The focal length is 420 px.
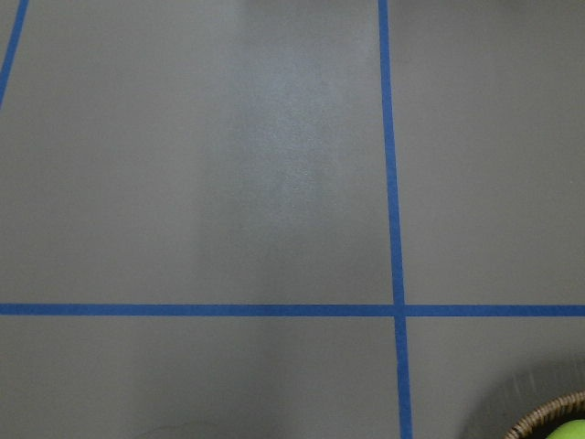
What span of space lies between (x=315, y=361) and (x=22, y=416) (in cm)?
24.4

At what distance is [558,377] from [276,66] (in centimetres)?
39.1

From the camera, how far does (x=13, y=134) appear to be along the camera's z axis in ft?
1.37

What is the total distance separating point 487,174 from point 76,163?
1.310 ft

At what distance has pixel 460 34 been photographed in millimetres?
457

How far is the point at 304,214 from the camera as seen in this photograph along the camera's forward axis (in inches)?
15.57

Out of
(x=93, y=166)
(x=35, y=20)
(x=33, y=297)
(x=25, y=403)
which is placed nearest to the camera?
(x=25, y=403)

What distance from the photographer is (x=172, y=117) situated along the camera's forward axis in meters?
0.42

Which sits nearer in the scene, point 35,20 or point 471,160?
point 471,160

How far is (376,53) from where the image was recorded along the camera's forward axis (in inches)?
17.70

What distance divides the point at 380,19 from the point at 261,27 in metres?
0.13

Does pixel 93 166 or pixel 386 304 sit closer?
pixel 386 304

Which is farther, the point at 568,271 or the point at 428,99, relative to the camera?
the point at 428,99

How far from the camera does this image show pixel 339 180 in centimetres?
40.6

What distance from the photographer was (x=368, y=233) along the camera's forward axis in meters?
0.39

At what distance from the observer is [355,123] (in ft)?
1.39

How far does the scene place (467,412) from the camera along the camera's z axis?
1.135 feet

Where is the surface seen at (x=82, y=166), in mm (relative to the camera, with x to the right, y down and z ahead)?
(-203, -50, 408)

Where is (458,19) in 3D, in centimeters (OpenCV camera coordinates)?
(18.2, -21.8, 46.3)

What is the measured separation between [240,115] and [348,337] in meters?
0.24

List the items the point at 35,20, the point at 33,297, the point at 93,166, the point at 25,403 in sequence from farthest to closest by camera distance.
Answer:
the point at 35,20
the point at 93,166
the point at 33,297
the point at 25,403

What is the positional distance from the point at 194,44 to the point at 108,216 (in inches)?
8.04

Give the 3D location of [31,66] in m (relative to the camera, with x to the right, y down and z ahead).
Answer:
(-0.275, -0.160, 0.442)
